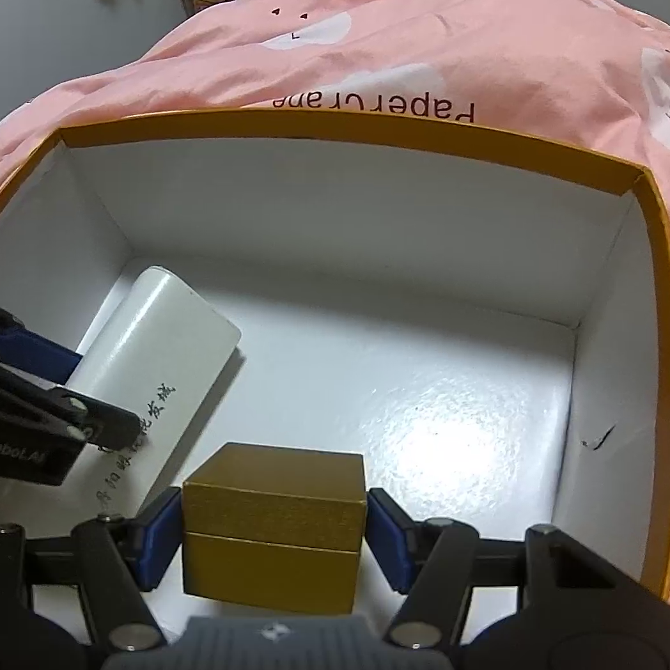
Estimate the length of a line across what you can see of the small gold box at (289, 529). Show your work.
Physical size ~ 4.9 cm
Opposite edges: (184, 520), (362, 536)
Size in the image = sqrt((362 - 184)**2 + (536 - 520)**2) = 179 px
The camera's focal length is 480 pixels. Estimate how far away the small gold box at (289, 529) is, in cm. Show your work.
Depth = focal length * physical size / size in the image = 480 * 4.9 / 179 = 13.1 cm
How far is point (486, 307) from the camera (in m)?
0.224
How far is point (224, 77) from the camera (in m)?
0.342
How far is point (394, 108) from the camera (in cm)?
29.1
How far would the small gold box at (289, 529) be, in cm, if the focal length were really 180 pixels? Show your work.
Depth = focal length * physical size / size in the image = 180 * 4.9 / 179 = 4.9 cm
